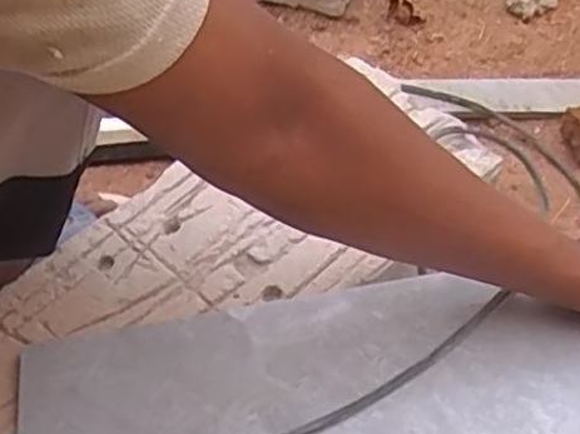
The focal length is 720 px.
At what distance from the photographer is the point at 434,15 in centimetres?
87.6

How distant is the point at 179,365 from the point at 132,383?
3.3cm

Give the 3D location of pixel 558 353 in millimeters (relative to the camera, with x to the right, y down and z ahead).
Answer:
(177, 90, 474)

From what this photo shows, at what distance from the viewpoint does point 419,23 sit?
86.8cm

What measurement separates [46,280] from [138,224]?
0.267ft

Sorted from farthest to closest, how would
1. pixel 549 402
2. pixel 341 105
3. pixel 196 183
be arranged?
pixel 196 183 > pixel 549 402 > pixel 341 105

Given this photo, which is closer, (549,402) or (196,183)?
(549,402)

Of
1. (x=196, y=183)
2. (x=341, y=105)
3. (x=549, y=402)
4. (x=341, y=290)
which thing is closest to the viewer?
(x=341, y=105)

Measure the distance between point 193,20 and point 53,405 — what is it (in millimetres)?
300

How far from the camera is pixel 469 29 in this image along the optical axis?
2.820ft

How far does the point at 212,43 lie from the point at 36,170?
15.8 cm

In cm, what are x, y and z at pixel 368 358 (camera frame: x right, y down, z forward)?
(5.2, 9.4, 47.2)

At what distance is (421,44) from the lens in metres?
0.857

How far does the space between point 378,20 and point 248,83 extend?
60.6 centimetres

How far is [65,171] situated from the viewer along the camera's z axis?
1.320ft

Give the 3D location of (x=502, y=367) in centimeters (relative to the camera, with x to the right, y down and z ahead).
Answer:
(13.9, 9.8, 46.8)

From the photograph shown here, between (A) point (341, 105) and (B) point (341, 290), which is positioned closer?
(A) point (341, 105)

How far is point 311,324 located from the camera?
0.490 m

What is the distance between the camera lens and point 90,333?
49.8 centimetres

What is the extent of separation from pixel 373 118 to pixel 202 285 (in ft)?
0.743

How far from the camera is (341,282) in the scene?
0.527 meters

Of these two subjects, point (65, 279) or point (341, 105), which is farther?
point (65, 279)

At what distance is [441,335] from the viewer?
0.480 m
